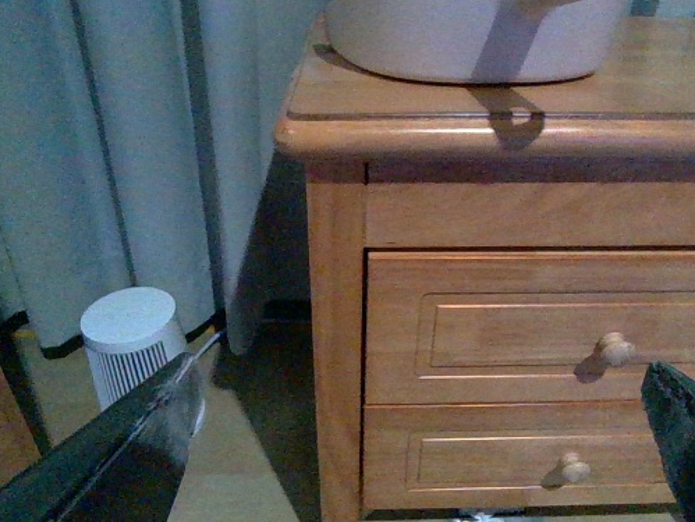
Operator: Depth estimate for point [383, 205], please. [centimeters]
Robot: 35.2 centimeters
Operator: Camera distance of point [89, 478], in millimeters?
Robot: 72 millimeters
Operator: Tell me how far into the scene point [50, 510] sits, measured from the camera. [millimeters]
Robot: 68 millimeters
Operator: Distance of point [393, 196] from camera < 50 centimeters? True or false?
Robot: true
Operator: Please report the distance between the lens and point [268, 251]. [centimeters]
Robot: 80.6 centimeters
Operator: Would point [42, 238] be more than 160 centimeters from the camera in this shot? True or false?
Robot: false
